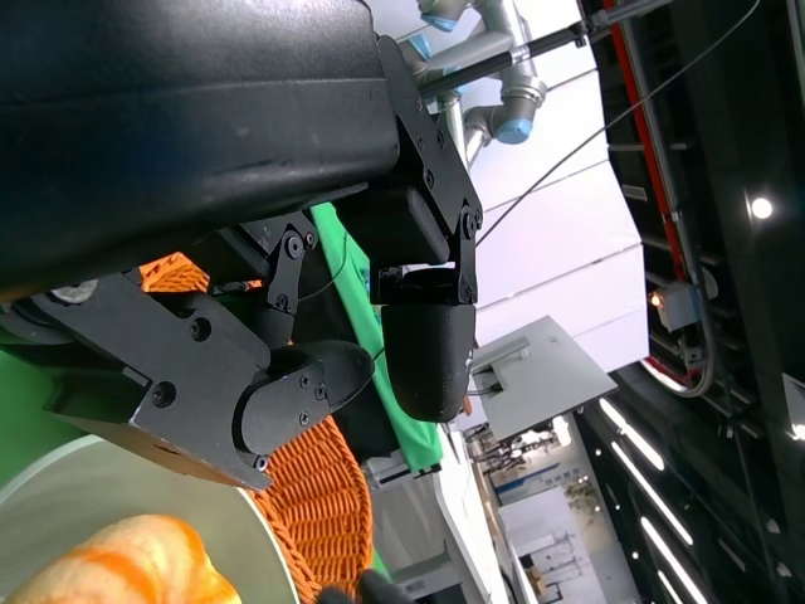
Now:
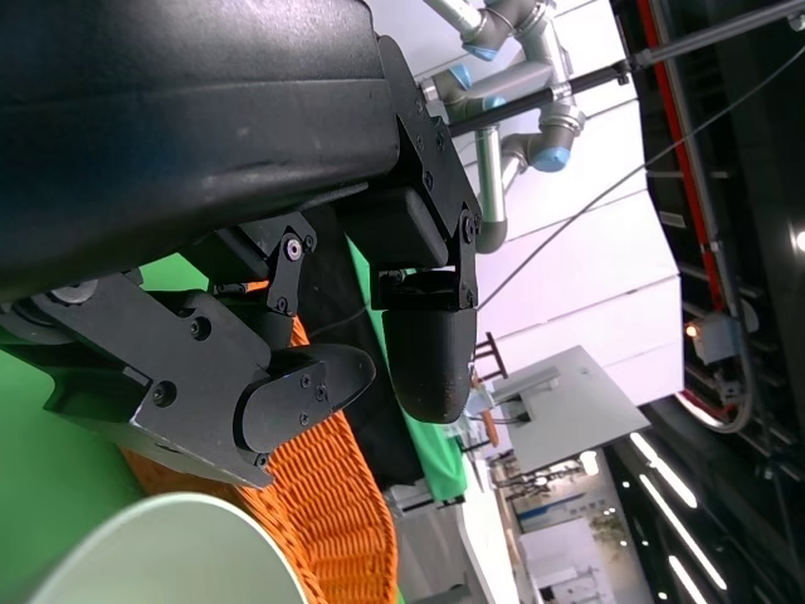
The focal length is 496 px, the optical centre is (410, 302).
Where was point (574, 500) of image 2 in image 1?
[549, 470]
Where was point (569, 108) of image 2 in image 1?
[530, 79]
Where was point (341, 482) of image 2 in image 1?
[313, 447]
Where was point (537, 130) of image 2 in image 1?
[499, 102]
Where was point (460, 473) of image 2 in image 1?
[435, 443]
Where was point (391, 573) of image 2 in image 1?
[367, 531]
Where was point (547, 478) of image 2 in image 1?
[522, 450]
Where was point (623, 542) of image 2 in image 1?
[597, 508]
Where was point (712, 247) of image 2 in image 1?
[673, 217]
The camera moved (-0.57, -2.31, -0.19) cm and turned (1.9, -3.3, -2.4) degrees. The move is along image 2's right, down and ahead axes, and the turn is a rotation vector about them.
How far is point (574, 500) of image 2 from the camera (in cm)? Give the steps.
Match in image 1: (549, 470)
Lens distortion: small
Corrected for the turn = (549, 470) rotated by (-1.9, 3.3, 2.4) degrees = (574, 498)
Disparity in y = 498 - 500 = -2 px, too small to triangulate
Depth by eye ≈ 481.3 cm
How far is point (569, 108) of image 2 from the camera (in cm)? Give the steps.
Match in image 1: (530, 79)
Lens distortion: small
Corrected for the turn = (530, 79) rotated by (-1.9, 3.3, 2.4) degrees = (568, 101)
Disparity in y = 101 - 108 = -7 px, too small to triangulate
Depth by eye ≈ 152.5 cm
